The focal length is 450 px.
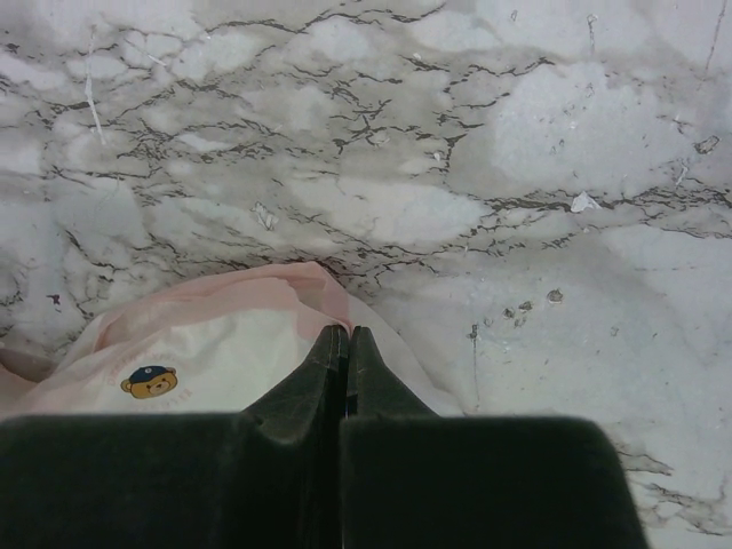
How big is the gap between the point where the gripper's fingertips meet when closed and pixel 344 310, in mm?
32

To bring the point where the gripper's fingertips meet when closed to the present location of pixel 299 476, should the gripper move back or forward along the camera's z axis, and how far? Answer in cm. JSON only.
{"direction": "back", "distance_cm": 10.1}

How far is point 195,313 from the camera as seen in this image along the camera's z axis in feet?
0.628

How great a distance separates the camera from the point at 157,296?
0.638 feet

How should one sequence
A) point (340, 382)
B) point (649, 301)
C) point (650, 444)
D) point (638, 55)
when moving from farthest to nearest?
point (650, 444) → point (649, 301) → point (638, 55) → point (340, 382)

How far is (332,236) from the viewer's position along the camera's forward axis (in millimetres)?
182

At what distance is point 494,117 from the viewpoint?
160 millimetres

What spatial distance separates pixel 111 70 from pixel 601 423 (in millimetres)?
249

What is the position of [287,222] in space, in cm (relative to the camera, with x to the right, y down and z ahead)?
(-3.3, -2.2, 18.3)

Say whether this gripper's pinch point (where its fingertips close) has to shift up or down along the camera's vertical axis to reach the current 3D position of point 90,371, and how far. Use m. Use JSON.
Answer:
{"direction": "down", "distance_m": 0.023}

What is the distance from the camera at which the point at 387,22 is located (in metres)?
0.154

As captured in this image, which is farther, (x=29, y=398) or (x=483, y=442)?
(x=29, y=398)

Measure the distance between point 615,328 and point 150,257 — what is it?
199 mm

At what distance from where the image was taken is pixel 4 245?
204mm

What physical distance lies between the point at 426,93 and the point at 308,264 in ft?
0.258

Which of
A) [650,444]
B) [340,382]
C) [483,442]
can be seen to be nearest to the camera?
[483,442]

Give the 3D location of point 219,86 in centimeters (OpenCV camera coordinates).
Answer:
(-5.7, -7.2, 16.8)

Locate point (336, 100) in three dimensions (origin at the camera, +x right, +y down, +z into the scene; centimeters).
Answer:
(-1.2, -6.5, 16.5)

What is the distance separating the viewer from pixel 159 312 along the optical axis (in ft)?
0.635

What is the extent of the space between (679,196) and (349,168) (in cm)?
12.1

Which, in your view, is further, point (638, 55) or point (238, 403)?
point (238, 403)

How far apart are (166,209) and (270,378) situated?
8.5cm

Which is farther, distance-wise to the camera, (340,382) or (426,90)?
(426,90)

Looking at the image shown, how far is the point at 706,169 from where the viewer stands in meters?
0.156

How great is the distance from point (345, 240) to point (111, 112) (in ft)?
0.350

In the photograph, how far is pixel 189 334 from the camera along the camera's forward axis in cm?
19.4

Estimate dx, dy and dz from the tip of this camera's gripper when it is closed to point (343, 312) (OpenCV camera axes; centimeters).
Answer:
(-0.4, -0.5, 3.1)
